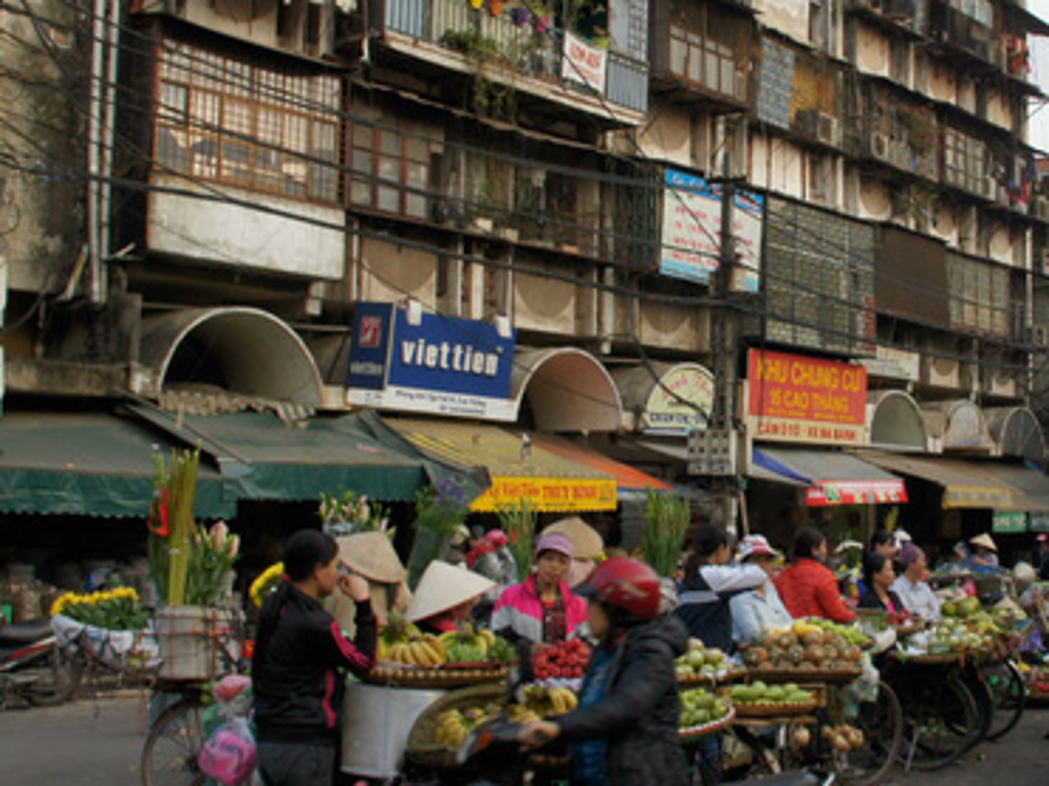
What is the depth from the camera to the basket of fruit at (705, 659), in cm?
796.7
